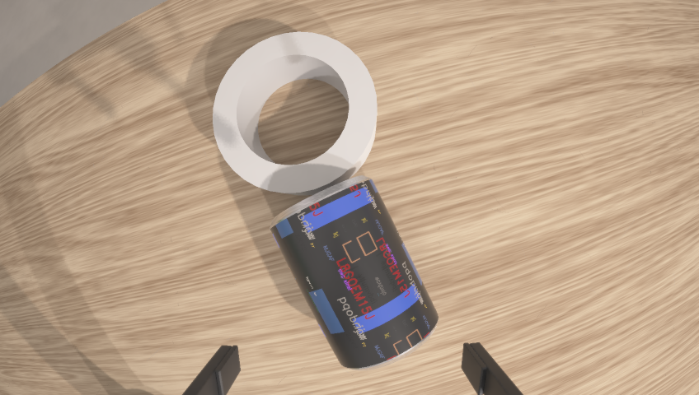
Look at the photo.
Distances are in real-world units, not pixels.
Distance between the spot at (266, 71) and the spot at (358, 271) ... 15.1 cm
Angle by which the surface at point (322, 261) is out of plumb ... 76°
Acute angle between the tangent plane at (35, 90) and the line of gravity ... 90°
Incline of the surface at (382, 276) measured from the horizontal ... 27°
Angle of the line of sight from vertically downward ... 4°
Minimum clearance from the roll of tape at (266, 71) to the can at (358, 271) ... 0.4 cm
